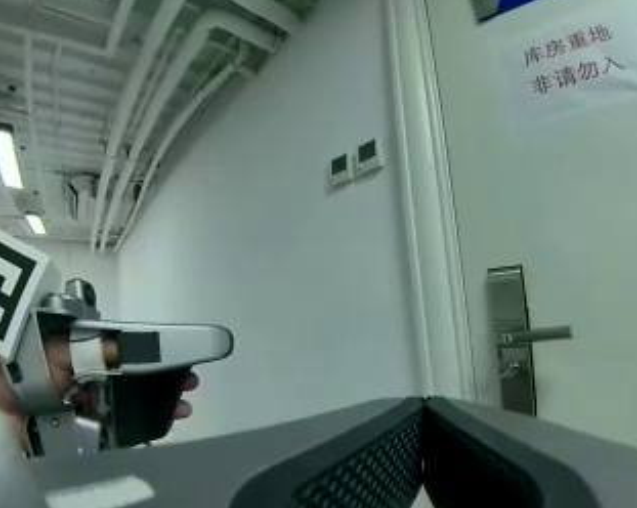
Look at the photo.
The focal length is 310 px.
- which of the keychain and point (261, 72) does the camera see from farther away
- Can't see any keychain.
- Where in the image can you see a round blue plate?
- Not in view.
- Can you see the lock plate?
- Yes.
